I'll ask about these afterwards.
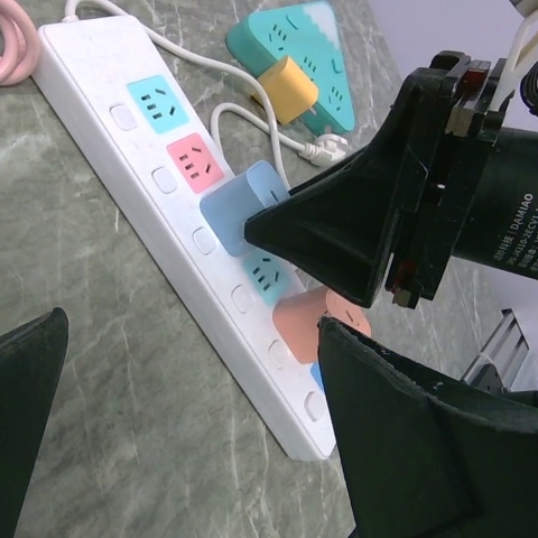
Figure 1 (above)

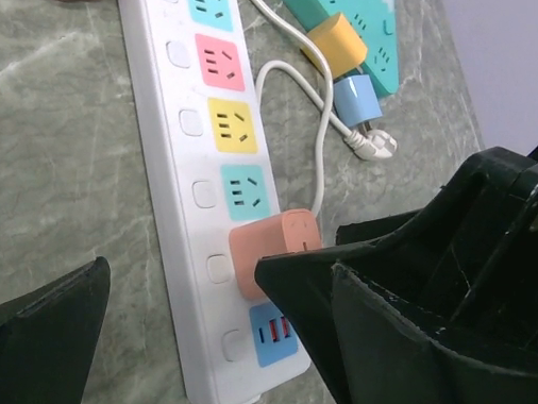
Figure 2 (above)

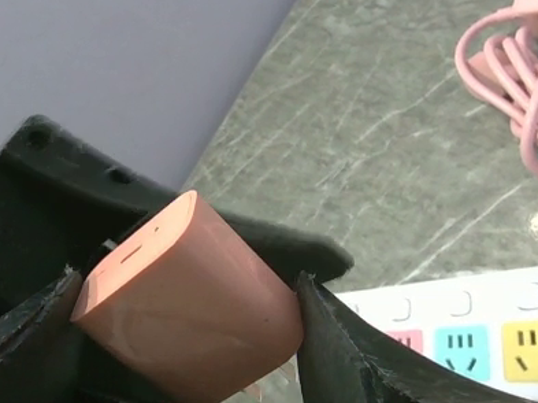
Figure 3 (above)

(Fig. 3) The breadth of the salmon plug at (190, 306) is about 4.8 centimeters.
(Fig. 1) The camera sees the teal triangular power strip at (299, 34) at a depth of 40.2 centimeters.
